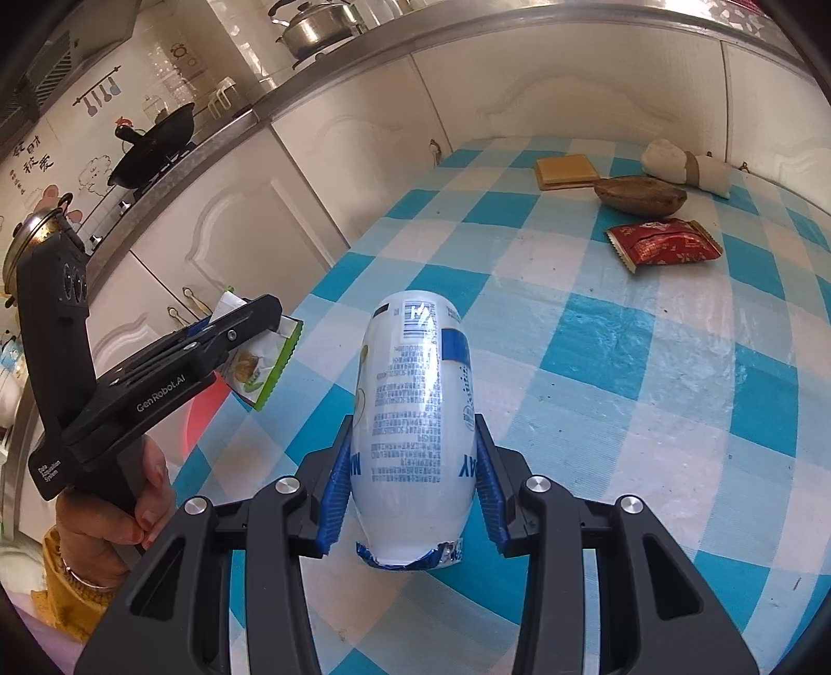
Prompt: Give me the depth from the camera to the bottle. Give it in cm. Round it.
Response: 8 cm

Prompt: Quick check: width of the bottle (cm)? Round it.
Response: 4 cm

